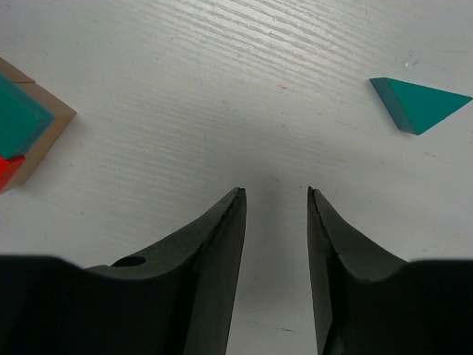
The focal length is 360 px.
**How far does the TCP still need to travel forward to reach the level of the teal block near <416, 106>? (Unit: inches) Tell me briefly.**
The teal block near <416, 106>: 2.1 inches.

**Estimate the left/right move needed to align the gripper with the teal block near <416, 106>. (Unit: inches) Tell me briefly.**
Should be 2.7 inches to the right.

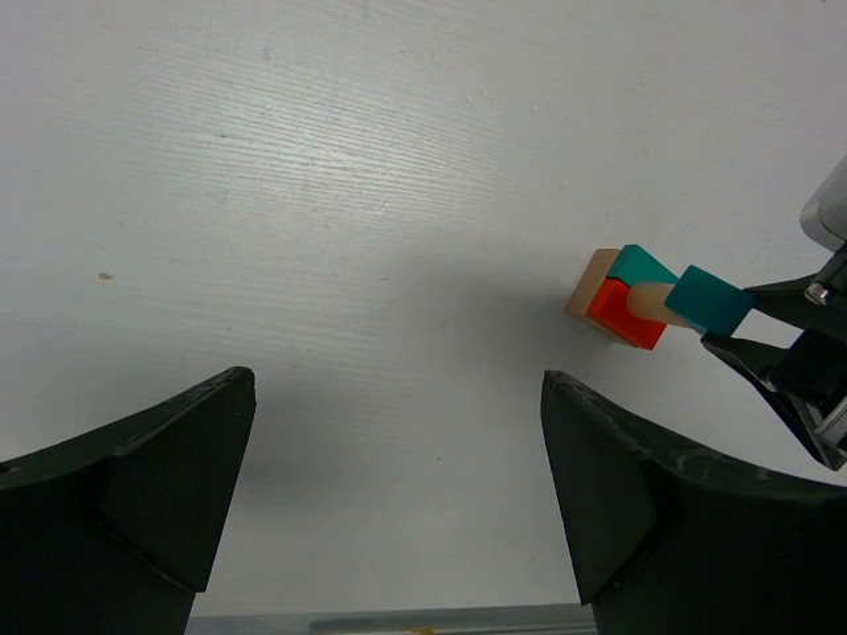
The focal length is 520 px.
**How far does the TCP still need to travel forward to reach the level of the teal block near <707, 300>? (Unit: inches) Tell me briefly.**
The teal block near <707, 300>: 3.8 inches.

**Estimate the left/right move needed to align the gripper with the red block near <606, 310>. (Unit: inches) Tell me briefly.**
Should be 5.0 inches to the right.

